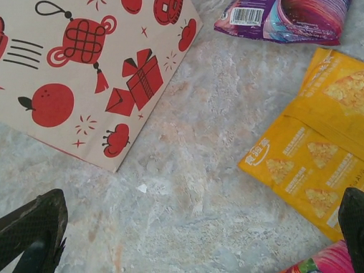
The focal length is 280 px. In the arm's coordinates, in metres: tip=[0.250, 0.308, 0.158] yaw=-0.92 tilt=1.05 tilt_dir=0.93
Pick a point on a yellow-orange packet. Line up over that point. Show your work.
Yellow-orange packet: pixel (345, 137)
Where the gripper would land: (289, 238)
Error right in the image ~ 0.054 m
Error up in the image ~ 0.063 m
Image right, in the arm's axes = (cos(yaw), sin(yaw)) = (cos(-0.92), sin(-0.92)) = (0.606, -0.796)
Image up, in the arm's axes = (-sin(yaw), cos(yaw)) = (0.796, 0.606)
Move = error right * image right + error up * image up = 0.054 * (0.606, -0.796) + 0.063 * (0.796, 0.606) = (0.083, -0.005) m
Target = tip + move = (0.250, 0.308) + (0.083, -0.005) = (0.333, 0.303) m
Distance to move = sqrt(0.083**2 + (-0.005)**2) = 0.083 m
Lined up already (within 0.02 m)? 0.083 >= 0.02, so no
